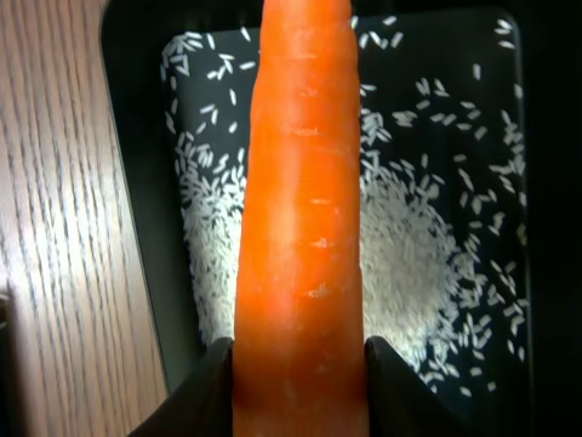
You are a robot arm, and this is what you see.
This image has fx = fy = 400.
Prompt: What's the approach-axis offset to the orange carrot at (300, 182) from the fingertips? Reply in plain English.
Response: The approach-axis offset between the TCP and the orange carrot at (300, 182) is 0.9cm.

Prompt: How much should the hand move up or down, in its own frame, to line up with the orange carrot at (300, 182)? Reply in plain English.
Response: The gripper's vertical error to the orange carrot at (300, 182), expressed in its own frame, is 4.2cm up.

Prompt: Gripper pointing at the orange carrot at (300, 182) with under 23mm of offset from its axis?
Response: No

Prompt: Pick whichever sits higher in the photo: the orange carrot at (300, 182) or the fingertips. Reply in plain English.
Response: In the photo, the orange carrot at (300, 182) appears higher than the fingertips.

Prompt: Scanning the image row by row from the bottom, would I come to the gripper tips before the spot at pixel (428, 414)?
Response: No.

